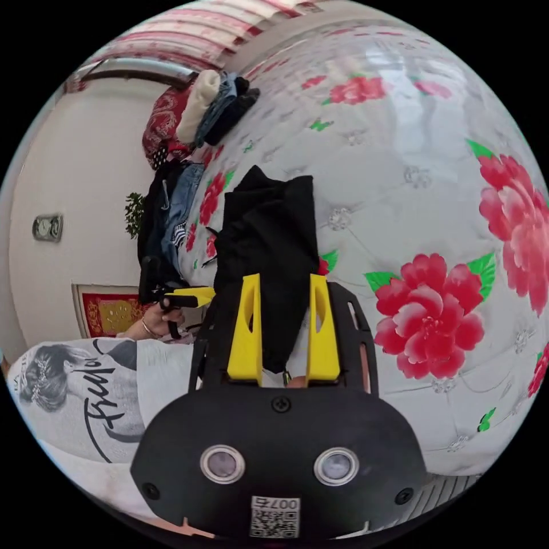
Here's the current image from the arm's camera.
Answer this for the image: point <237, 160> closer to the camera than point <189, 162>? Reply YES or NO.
YES
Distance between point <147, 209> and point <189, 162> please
roughly 13.0 inches
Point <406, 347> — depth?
Close to 4.6 inches.
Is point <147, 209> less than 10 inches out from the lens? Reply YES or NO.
NO
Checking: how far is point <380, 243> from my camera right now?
Looks like 5.6 inches.
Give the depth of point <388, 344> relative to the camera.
Roughly 5.1 inches from the viewpoint.
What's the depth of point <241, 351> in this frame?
It's 2.6 inches away.
